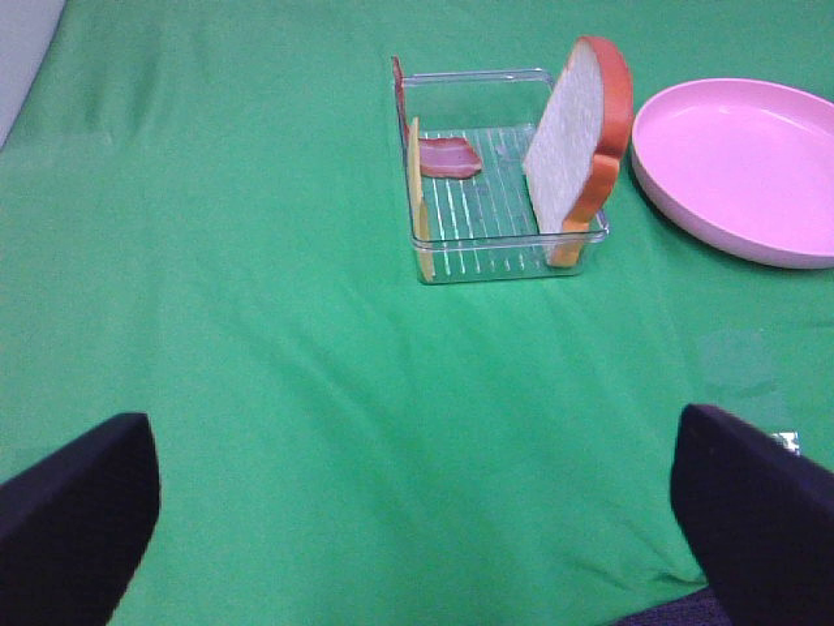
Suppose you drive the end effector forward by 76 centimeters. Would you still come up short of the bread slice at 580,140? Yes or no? No
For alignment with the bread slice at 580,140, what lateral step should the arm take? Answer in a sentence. I need to move sideways to line up with the bread slice at 580,140, and the move is 11.2 centimeters right.
